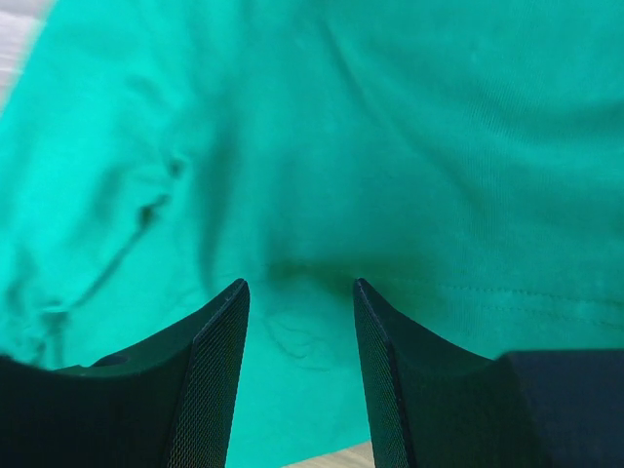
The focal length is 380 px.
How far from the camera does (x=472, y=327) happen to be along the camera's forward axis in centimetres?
15.0

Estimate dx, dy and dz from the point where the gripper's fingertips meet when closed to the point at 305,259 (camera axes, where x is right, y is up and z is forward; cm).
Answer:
(0.2, 0.9, 1.8)

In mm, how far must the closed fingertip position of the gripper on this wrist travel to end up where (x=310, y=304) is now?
28

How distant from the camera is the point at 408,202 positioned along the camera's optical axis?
0.141 metres

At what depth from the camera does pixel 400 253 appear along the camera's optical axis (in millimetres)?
150

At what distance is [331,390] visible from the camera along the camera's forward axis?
0.616ft

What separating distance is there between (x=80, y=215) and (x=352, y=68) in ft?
0.558

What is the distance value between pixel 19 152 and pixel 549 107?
0.258 meters

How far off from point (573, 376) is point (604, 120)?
111 millimetres

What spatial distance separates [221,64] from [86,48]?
0.073 m

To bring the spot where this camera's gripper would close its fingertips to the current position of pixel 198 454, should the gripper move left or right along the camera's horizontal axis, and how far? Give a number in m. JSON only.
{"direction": "left", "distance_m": 0.020}

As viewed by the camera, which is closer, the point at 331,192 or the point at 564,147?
the point at 564,147

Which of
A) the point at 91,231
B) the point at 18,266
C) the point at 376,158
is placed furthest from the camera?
the point at 18,266

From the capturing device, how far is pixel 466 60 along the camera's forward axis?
11.9 centimetres

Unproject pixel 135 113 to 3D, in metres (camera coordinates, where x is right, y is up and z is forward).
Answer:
(-0.082, 0.056, 0.174)

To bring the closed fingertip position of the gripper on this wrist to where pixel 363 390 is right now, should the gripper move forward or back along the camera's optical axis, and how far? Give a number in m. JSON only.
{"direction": "forward", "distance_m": 0.032}

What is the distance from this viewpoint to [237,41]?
144 millimetres

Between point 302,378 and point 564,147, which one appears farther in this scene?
point 302,378

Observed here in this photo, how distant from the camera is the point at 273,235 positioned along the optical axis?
16.9 cm

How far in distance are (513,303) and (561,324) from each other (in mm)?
17

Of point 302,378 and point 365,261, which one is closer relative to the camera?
point 365,261

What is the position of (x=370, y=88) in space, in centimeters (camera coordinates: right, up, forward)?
(1.9, 5.1, 13.2)

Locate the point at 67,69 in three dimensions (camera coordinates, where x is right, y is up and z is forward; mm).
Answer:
(-117, 79, 180)

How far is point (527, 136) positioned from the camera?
0.120 meters

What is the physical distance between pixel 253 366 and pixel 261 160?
0.360 ft

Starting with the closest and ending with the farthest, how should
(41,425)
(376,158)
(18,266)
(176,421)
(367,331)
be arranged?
(41,425) → (176,421) → (367,331) → (376,158) → (18,266)

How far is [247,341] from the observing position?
0.198 metres
